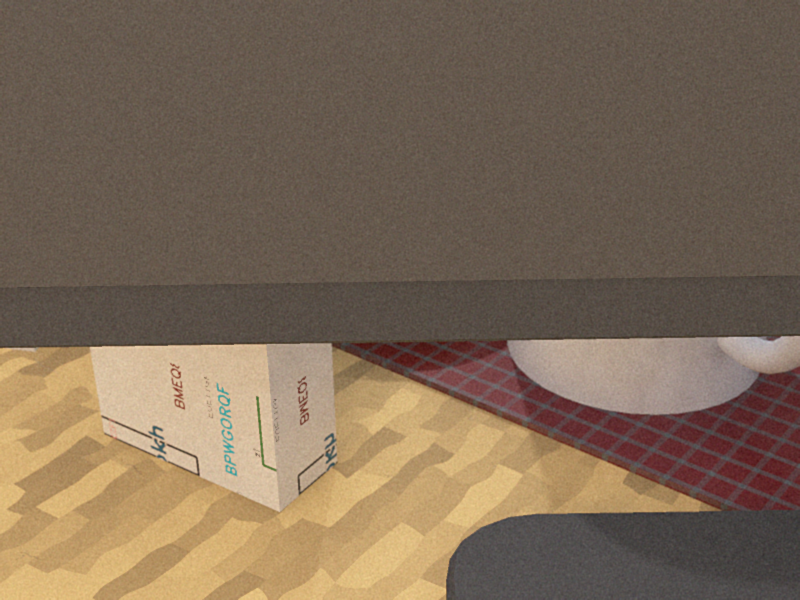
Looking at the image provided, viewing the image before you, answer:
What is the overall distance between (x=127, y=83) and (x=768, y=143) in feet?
0.309

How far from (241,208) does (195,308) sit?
0.020 metres

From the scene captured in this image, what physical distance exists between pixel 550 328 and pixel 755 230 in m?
0.035

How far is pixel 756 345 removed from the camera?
34.5 centimetres

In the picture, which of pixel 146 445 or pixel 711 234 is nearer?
pixel 711 234

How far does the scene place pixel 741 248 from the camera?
0.176 meters

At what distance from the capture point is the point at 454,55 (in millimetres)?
161

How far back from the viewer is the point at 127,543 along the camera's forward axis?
318mm

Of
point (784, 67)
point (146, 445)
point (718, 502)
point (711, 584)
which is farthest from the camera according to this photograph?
point (146, 445)

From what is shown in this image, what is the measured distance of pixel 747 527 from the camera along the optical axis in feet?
1.000

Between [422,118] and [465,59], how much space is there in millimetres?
11

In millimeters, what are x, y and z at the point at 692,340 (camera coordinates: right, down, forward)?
(92, 13, 354)

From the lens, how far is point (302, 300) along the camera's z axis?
0.180m

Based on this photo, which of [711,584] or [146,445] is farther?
[146,445]

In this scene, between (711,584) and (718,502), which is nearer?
(711,584)

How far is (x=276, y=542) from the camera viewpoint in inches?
12.49

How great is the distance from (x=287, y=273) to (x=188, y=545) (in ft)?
0.534

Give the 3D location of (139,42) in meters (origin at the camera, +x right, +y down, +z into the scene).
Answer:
(-0.037, -0.036, 0.160)

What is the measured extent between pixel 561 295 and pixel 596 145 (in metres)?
0.026

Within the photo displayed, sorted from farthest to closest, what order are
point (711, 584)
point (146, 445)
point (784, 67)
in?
point (146, 445), point (711, 584), point (784, 67)

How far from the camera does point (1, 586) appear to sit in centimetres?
30.3

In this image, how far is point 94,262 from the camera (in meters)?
0.176

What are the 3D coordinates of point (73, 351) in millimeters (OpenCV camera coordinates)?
(-119, 19, 411)
